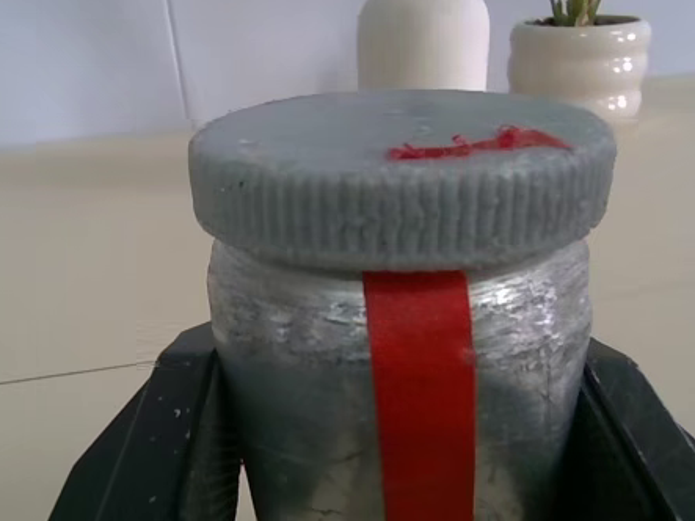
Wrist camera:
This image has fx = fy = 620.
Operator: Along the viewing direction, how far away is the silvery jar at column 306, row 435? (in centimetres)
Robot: 6.4 centimetres
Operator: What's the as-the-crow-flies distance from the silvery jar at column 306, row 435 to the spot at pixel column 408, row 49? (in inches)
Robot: 14.4 inches
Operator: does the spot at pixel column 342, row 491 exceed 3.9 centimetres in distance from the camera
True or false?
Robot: true
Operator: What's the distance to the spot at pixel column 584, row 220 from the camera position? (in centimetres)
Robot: 6.2 centimetres
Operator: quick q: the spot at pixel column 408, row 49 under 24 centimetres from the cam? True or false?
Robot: false
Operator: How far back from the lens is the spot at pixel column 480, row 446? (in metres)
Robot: 0.062 metres
